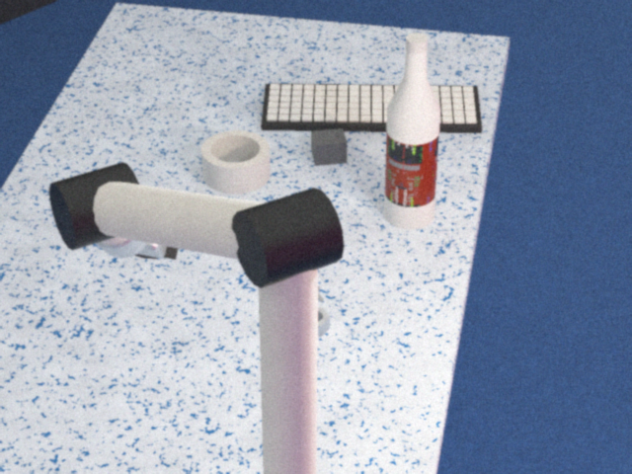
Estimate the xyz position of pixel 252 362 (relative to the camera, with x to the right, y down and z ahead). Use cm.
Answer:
(-8.4, 16.7, 200.2)

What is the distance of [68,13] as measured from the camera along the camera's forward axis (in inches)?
179.73

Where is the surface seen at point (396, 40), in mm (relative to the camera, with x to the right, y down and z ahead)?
(143, -349, 2694)

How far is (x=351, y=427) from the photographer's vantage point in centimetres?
190.4

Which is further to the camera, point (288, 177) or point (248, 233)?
point (288, 177)

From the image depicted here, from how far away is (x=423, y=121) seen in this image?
2130 millimetres

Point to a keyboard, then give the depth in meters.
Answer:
(359, 108), 2.487 meters

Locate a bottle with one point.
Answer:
(412,143)

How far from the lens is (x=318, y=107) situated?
2.484 meters

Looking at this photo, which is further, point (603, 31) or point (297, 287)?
point (603, 31)

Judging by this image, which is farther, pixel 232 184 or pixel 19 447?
pixel 232 184

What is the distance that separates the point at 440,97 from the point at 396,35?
9.65 inches

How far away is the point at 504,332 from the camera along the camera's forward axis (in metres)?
3.368

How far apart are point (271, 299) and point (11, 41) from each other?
3.265 m

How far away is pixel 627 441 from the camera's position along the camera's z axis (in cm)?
308.9

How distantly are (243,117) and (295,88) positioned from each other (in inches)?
4.23

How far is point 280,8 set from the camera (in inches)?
180.56

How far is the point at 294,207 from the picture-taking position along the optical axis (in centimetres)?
130.0

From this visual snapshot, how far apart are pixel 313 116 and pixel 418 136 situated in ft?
1.186
